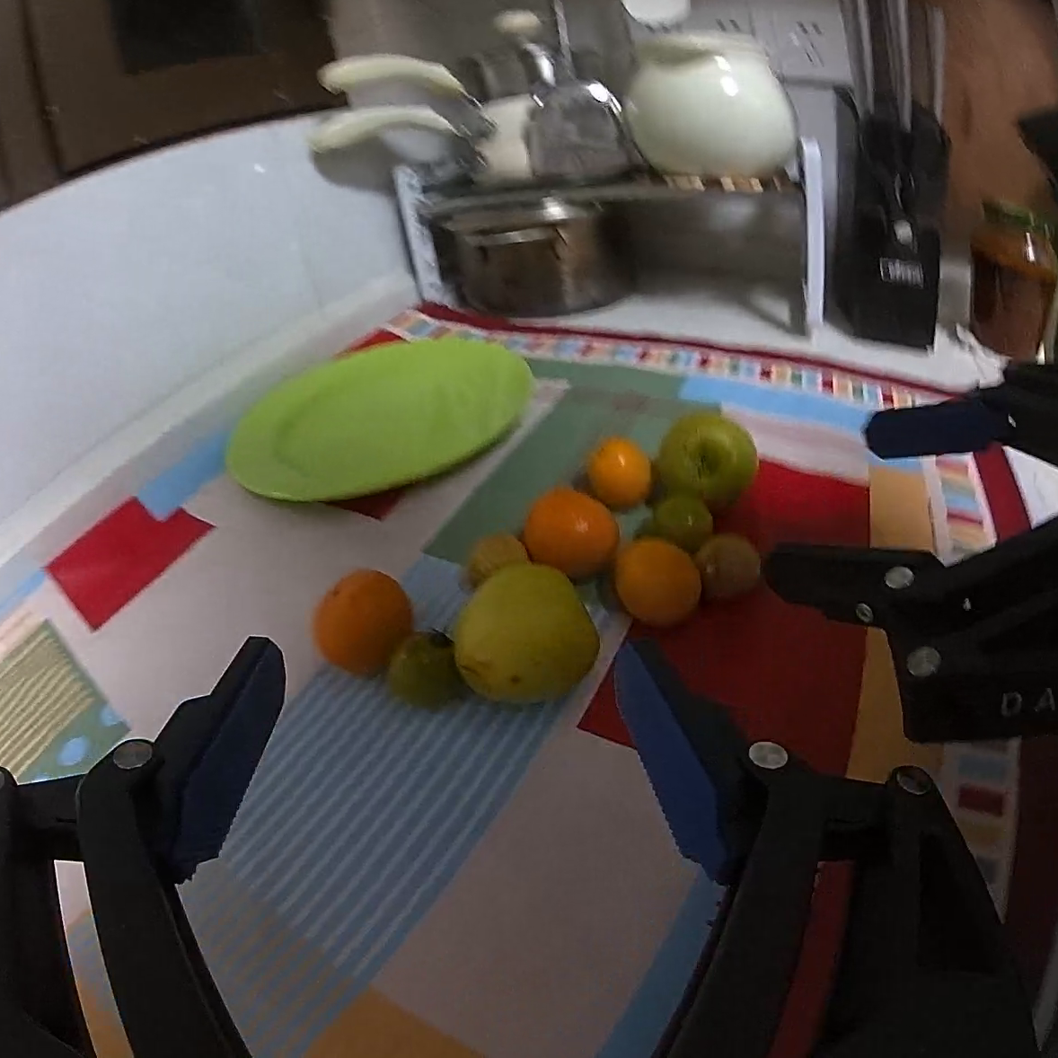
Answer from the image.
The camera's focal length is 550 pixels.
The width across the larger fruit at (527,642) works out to 4.6cm.
